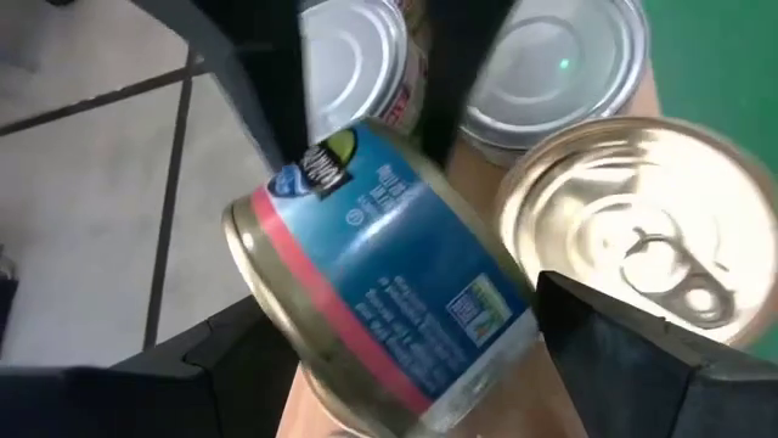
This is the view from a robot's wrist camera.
<question>Exercise: find the lateral displacement from the fingertips to the tilted can at 389,286.</question>
<answer>Left 10 mm.</answer>
<question>I'm the arm. In my wrist camera, how far is the tilted can at 389,286 above or below where I'm pointing?</question>
<answer>Up 16 mm.</answer>
